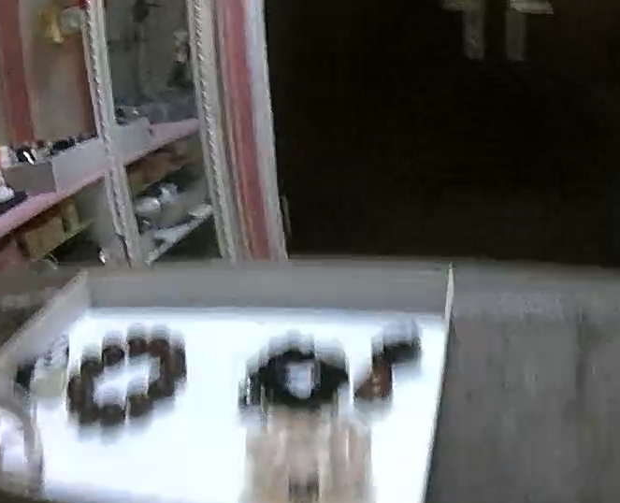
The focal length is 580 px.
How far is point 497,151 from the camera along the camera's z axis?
5.804 ft

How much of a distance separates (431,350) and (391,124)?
5.089 ft

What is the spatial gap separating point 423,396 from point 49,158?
1560mm

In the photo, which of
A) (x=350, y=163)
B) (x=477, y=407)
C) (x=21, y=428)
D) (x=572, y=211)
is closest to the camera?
(x=477, y=407)

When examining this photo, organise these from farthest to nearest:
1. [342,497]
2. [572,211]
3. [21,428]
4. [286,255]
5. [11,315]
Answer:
[286,255] → [572,211] → [11,315] → [21,428] → [342,497]

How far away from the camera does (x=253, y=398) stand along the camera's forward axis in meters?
0.355

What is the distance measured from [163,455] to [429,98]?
64.54 inches

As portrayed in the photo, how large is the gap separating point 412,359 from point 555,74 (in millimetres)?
1541

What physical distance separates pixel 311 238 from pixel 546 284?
1.653 m

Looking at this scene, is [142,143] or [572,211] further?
[142,143]

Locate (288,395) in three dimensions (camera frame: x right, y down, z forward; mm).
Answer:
(-14, 87, 346)

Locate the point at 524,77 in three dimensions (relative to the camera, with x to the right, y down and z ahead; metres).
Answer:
(0.621, -0.565, 1.649)

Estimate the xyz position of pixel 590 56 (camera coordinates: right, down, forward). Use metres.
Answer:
(0.802, -0.640, 1.553)

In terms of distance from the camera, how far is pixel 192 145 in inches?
97.06

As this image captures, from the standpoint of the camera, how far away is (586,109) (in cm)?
161.6

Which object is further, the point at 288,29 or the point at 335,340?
the point at 288,29

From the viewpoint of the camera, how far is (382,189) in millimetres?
1948

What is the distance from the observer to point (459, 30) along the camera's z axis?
65.56 inches

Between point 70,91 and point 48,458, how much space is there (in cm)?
172.0

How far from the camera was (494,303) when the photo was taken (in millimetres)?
440

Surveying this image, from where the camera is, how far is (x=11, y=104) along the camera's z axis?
74.11 inches

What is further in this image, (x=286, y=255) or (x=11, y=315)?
(x=286, y=255)

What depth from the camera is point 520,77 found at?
5.434ft
